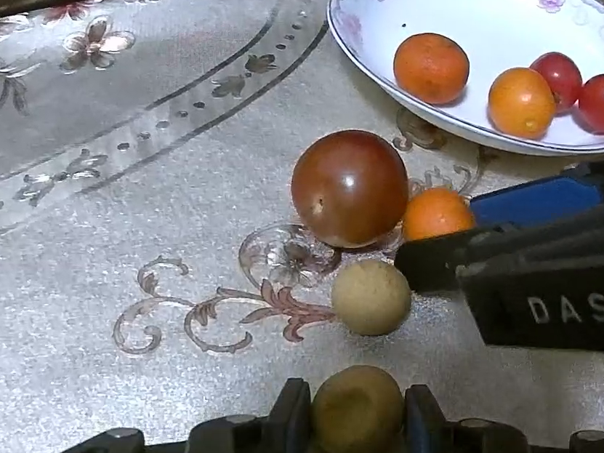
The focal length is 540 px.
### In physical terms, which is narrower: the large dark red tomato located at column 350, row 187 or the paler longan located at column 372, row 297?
paler longan

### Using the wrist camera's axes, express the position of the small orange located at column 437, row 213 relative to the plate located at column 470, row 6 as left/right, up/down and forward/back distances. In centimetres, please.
left: 4.2 / down: 14.3 / back: 11.3

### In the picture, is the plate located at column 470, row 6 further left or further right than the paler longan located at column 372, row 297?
right

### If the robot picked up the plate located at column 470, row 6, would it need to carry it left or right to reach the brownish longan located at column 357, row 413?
left

